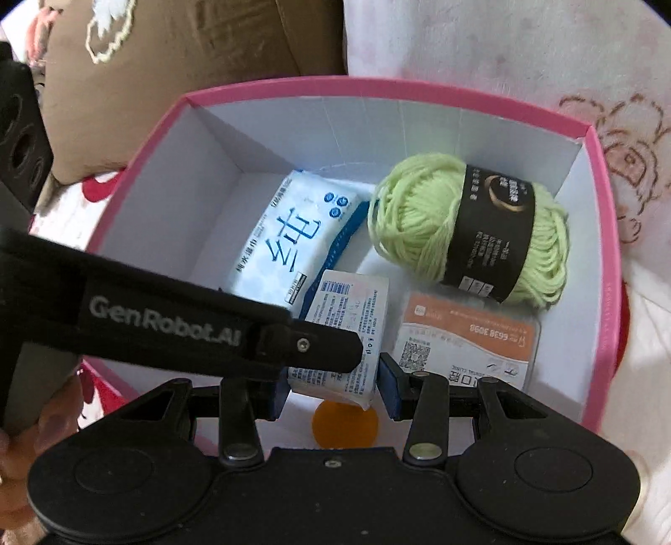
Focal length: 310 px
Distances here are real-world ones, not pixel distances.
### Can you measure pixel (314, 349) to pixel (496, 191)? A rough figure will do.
13 cm.

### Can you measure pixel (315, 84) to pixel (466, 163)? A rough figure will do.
10 cm.

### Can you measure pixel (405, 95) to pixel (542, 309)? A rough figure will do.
14 cm.

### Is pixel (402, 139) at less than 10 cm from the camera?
No.

